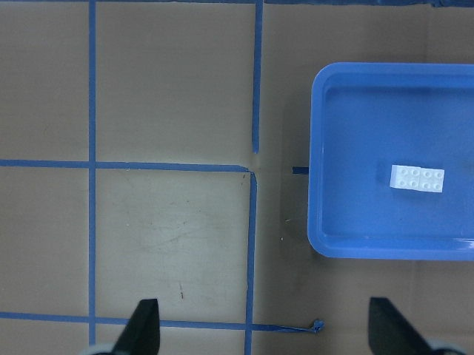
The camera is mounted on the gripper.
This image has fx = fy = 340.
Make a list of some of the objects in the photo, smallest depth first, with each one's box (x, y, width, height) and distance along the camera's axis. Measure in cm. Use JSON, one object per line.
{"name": "white toy brick", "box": [390, 165, 54, 28], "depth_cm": 47.5}
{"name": "blue plastic tray", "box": [308, 63, 166, 197], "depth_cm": 49.2}

